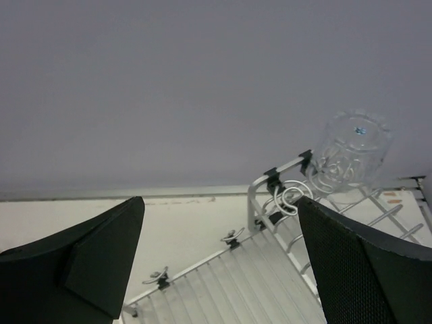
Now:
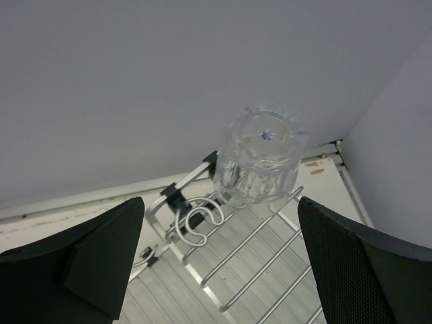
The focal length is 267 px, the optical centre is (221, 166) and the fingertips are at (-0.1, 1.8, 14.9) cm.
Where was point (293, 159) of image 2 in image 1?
[380, 150]
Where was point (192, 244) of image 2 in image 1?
[287, 213]
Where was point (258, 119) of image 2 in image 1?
[353, 120]
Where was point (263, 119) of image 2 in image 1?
[357, 120]
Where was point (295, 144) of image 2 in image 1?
[382, 139]
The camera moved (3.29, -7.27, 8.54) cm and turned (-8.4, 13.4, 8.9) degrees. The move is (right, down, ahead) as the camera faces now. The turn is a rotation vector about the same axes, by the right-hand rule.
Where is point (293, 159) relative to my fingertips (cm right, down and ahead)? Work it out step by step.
Same point in image 1: (380, 150)
Lens distortion: small
Corrected for the turn = (380, 150) rotated by (8.4, -13.4, -8.9) degrees = (301, 96)
Parallax in y = 96 - 159 = -63 px
Pixels from centre = 96 - 166 = -70 px
Depth = (focal length * move down - pixels from centre * move ahead) / parallax = (267 * (-7.27) - (-70) * 8.54) / (-63) = (-1941.09 - (-597.8)) / (-63) = -1343.29 / (-63) = 21.3 cm
Right of the camera = (x - centre x) * depth / focal length = (293 - 221) * 21.3 / 267 = 5.7 cm
Down from the camera = (y - centre y) * depth / focal length = (159 - 166) * 21.3 / 267 = -0.6 cm
Offset = (right, down, depth) - fingertips = (5.7, -0.6, 21.3) - (-0.1, 1.8, 14.9) = (5.8, -2.4, 6.4) cm
Between the fingers? no
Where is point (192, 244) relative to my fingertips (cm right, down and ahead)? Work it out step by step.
Same point in image 1: (287, 213)
Lens distortion: small
Corrected for the turn = (287, 213) rotated by (8.4, -13.4, -8.9) degrees = (226, 167)
Parallax in y = 167 - 244 = -77 px
Pixels from centre = 167 - 166 = 1 px
Depth = (focal length * move down - pixels from centre * move ahead) / parallax = (267 * (-7.27) - 1 * 8.54) / (-77) = (-1941.09 - 8.54) / (-77) = -1949.63 / (-77) = 25.3 cm
Right of the camera = (x - centre x) * depth / focal length = (192 - 221) * 25.3 / 267 = -2.7 cm
Down from the camera = (y - centre y) * depth / focal length = (244 - 166) * 25.3 / 267 = 7.4 cm
Offset = (right, down, depth) - fingertips = (-2.7, 7.4, 25.3) - (-0.1, 1.8, 14.9) = (-2.6, 5.6, 10.4) cm
Between the fingers? no
